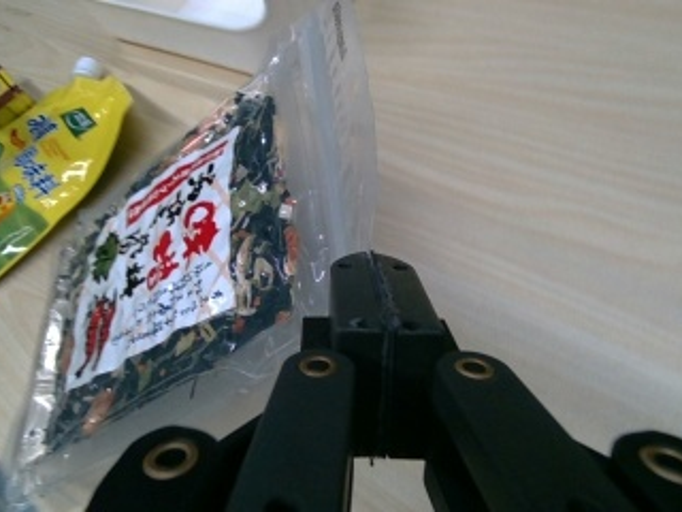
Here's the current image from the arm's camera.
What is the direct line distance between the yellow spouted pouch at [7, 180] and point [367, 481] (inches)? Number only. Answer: 12.5
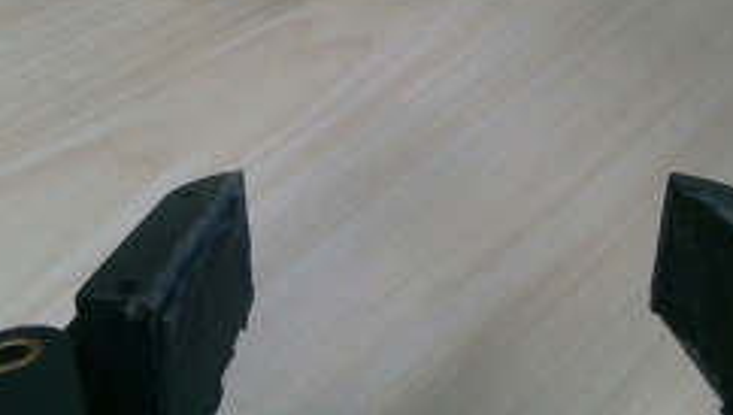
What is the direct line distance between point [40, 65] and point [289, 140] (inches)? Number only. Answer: 3.4
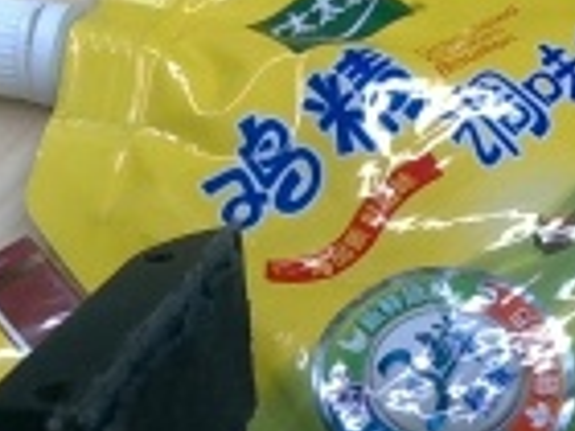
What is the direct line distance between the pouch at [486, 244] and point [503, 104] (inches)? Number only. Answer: 1.3
